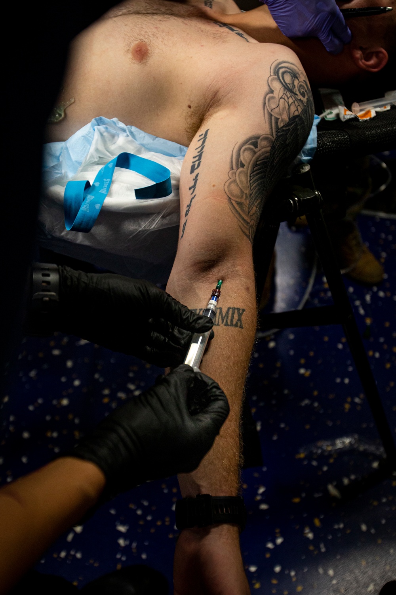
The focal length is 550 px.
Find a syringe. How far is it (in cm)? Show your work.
Position in the image: (203, 336)
Endpoints: (191, 365), (221, 281)
Span in pixels = √((221 − 191)² + (365 − 281)²) = 89 px
True span ≈ 11.0 cm
Distance = focal length × true span ÷ span in pixels = 550 × 11.0 ÷ 89 = 68.0 cm
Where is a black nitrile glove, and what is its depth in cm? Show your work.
Position in the image: (157, 430)
Endpoints: (99, 467), (222, 391)
Span in pixels = √((222 − 99)² + (467 − 391)²) = 145 px
True span ≈ 15.2 cm
Distance = focal length × true span ÷ span in pixels = 550 × 15.2 ÷ 145 = 57.7 cm
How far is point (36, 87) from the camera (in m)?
0.407
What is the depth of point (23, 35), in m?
0.393
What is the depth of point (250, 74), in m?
0.798
